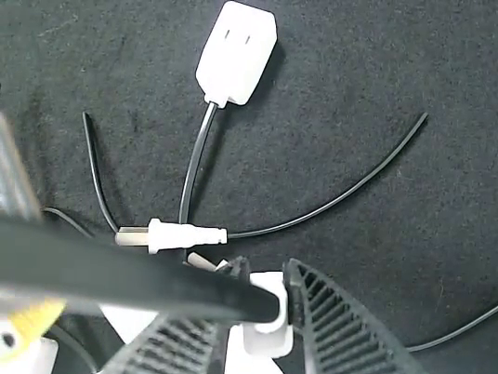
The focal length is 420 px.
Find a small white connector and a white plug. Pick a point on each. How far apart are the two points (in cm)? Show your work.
Small white connector: pixel (160, 236), depth ~ 20.6 cm
White plug: pixel (240, 44), depth ~ 22.3 cm
Difference in the image plane ~ 10.7 cm
Depth difference = 22.3 - 20.6 = 1.7 cm
Total distance = sqrt(difference in the image plane**2 + depth difference**2) = sqrt(10.7**2 + 1.7**2) = 10.8 cm
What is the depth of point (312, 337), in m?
0.10
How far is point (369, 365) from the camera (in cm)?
8.9
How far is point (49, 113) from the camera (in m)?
0.25
